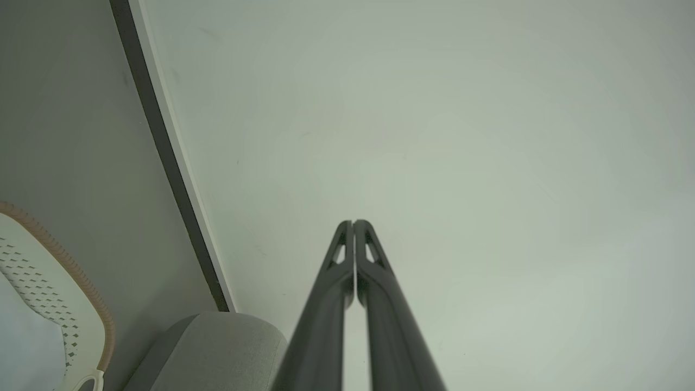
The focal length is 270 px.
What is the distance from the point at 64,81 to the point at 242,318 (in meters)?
0.570

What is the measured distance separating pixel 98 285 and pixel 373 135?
2.026 feet

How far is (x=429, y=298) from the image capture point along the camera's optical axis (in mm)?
853

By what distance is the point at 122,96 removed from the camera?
1.736 feet

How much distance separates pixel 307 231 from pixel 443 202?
1.219 feet

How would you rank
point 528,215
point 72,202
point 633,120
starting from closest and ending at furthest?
1. point 72,202
2. point 633,120
3. point 528,215

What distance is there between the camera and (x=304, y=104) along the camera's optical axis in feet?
1.878

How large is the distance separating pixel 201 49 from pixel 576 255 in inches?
41.66

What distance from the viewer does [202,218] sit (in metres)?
0.753

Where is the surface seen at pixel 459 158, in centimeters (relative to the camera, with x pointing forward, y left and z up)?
(60.5, -26.3, 6.6)

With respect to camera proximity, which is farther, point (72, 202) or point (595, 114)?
point (595, 114)

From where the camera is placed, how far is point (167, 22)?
1.678ft

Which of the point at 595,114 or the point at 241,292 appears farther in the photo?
the point at 241,292

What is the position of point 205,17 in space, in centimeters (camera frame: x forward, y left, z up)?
(50.2, 26.4, 32.7)

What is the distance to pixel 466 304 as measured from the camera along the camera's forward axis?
2.798 ft

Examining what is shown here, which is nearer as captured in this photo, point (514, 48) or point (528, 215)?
point (514, 48)

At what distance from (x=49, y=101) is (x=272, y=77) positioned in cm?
36.1

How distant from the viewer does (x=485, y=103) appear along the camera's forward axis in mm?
539

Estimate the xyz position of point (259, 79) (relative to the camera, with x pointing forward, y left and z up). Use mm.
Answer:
(554, 175, 225)

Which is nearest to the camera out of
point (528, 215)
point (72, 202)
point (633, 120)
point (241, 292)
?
point (72, 202)

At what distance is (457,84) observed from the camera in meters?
0.527

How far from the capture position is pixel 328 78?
0.541 meters

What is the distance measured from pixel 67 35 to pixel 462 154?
76.2 centimetres
